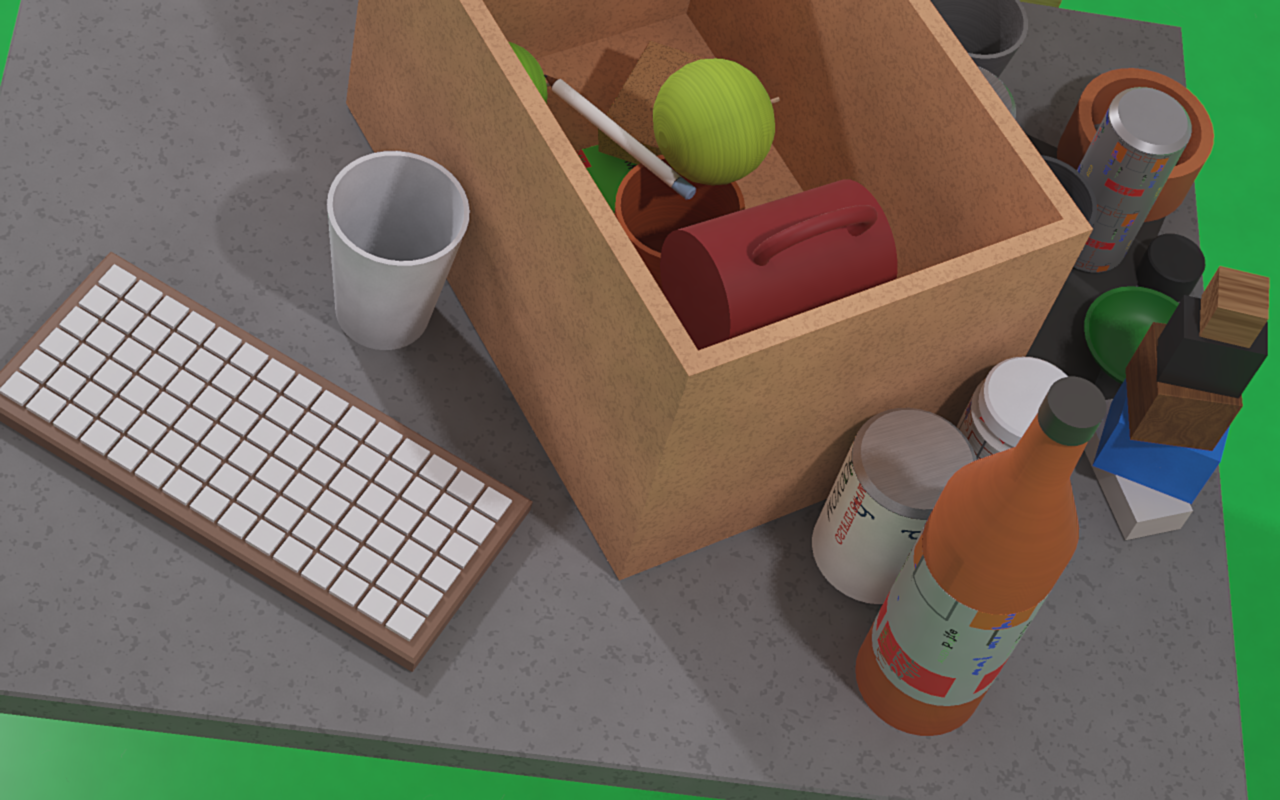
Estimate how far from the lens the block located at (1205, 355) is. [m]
approx. 1.49 meters
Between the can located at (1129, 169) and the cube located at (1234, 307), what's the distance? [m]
approx. 0.19 meters
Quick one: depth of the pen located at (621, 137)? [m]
approx. 1.54 meters
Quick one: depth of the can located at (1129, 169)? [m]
approx. 1.62 meters
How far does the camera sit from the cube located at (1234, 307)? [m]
approx. 1.46 meters
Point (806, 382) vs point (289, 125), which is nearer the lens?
point (806, 382)
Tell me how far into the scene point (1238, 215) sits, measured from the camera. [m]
approx. 2.97 meters
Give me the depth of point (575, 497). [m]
approx. 1.54 meters
